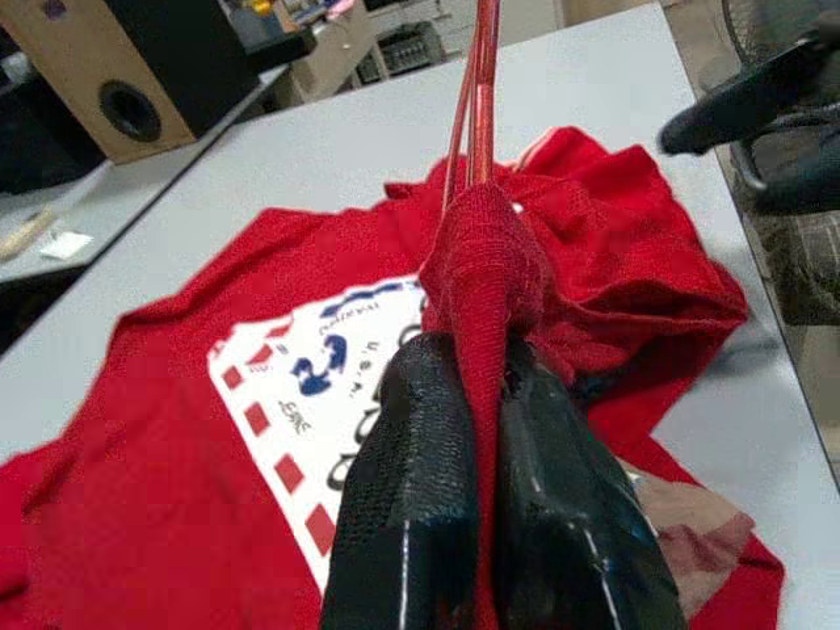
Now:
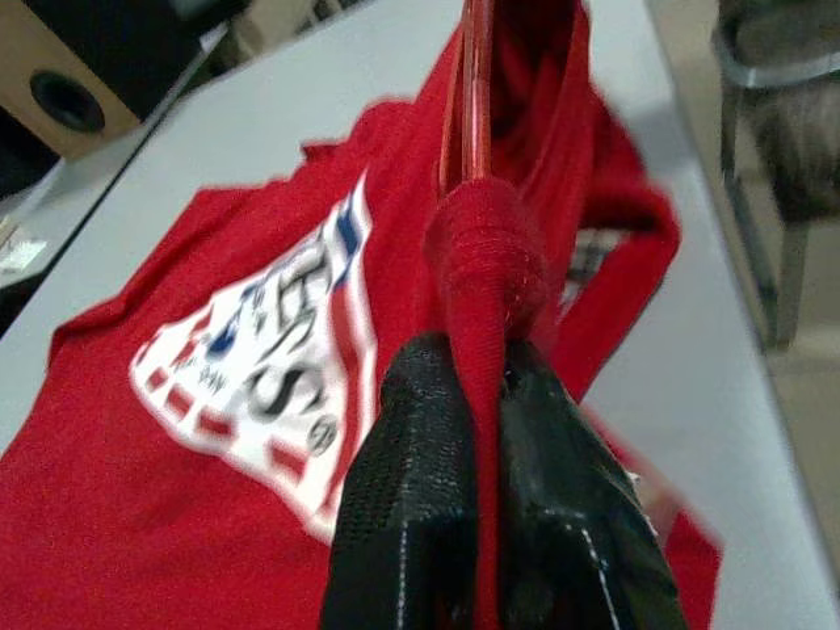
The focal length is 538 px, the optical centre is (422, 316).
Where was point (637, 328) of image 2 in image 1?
[702, 380]
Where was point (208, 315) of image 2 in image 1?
[291, 320]
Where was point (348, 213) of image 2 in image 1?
hidden
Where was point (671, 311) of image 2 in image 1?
[733, 369]
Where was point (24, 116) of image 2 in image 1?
[85, 117]
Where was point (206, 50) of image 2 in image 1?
[264, 85]
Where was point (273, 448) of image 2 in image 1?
hidden
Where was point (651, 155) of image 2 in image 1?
[711, 239]
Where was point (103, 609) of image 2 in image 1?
[187, 572]
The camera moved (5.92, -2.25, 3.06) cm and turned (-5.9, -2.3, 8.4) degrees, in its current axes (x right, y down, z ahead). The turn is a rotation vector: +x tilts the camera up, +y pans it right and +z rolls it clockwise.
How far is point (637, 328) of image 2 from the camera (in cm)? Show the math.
In image 1: (702, 380)
Lens distortion: small
With the camera's turn undone = (702, 380) rotated by (5.9, 2.3, -8.4) degrees = (732, 281)
Shift in x = 732 - 637 = 95 px
Pixels from centre = 732 - 422 = 310 px
Depth = (focal length × move right - pixels from centre × move ahead) / shift = (538 × 5.92 - 310 × 3.06) / 95 = (3184.96 - 948.6) / 95 = 2236.36 / 95 = 23.5 cm
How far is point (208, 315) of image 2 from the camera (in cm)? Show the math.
In image 1: (291, 320)
Lens distortion: small
With the camera's turn undone = (291, 320) rotated by (5.9, 2.3, -8.4) degrees = (311, 282)
Shift in x = 311 - 208 = 103 px
Pixels from centre = 311 - 422 = -111 px
Depth = (focal length × move right - pixels from centre × move ahead) / shift = (538 × 5.92 - (-111) × 3.06) / 103 = (3184.96 - (-339.66)) / 103 = 3524.62 / 103 = 34.2 cm
